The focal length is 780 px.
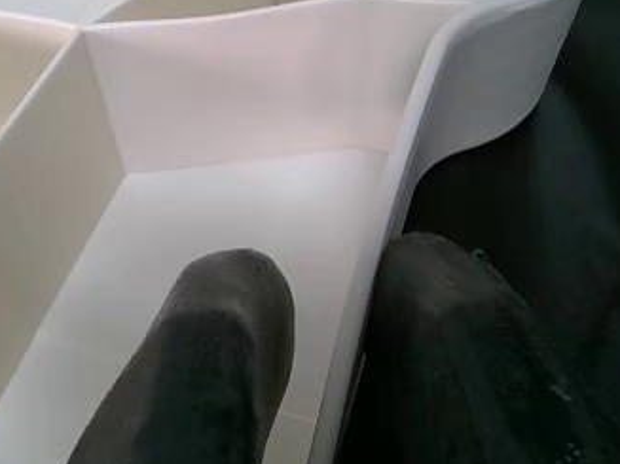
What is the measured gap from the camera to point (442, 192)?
0.164 m

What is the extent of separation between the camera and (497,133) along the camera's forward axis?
0.549ft

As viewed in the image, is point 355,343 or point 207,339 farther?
point 355,343

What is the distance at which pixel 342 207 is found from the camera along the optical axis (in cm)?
15.2

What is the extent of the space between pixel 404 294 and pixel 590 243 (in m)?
0.091

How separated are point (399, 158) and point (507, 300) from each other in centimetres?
5.3

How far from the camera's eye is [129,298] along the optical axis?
0.479 ft

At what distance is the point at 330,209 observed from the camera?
0.152 metres

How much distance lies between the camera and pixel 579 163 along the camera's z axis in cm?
17.1

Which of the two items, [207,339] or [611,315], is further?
[611,315]

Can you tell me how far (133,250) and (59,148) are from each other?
0.025m

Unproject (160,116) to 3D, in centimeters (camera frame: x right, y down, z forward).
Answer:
(-3.2, -2.5, 16.1)

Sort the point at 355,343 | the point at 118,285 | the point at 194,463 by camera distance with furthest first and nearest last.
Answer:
the point at 118,285
the point at 355,343
the point at 194,463

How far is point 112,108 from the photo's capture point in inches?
6.29

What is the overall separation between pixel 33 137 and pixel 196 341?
0.281 feet

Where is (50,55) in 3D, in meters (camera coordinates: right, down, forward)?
(-0.053, -0.036, 0.152)

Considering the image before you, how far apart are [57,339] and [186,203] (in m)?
0.039

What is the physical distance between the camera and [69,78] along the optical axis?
14.7 centimetres

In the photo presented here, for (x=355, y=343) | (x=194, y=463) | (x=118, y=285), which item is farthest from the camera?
(x=118, y=285)

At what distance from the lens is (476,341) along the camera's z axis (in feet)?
0.230

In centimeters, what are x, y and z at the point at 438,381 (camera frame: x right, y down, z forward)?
(1.2, 1.3, 7.0)
